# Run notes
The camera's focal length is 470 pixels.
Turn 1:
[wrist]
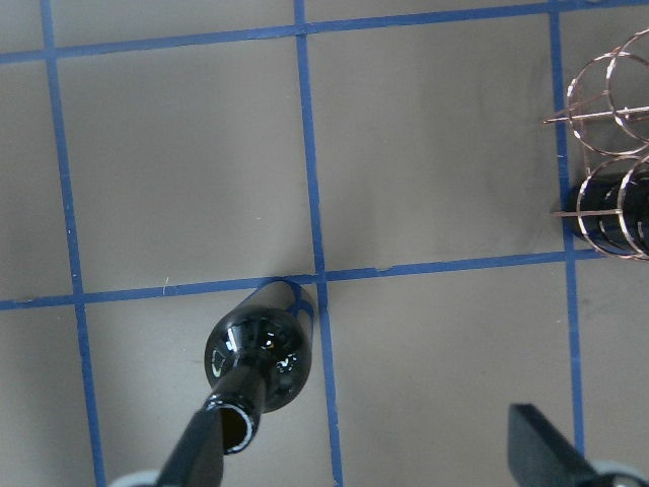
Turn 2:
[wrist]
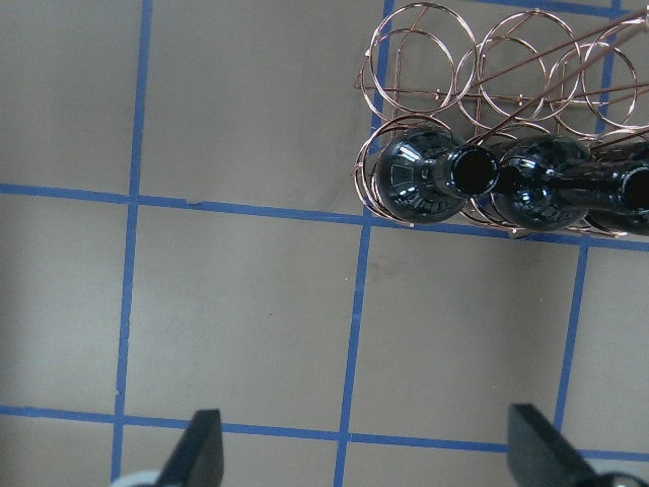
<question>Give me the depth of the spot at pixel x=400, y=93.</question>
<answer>0.484 meters</answer>
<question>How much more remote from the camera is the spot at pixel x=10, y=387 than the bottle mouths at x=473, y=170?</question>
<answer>0.258 meters</answer>
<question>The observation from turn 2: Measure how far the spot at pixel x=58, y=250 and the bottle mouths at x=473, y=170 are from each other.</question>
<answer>0.438 meters</answer>
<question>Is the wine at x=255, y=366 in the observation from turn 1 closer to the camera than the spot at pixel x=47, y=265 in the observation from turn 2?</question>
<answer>Yes</answer>
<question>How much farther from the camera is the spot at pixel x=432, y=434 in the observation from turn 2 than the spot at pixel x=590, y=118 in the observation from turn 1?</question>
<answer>0.072 meters</answer>
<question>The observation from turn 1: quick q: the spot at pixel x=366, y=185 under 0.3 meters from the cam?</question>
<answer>No</answer>
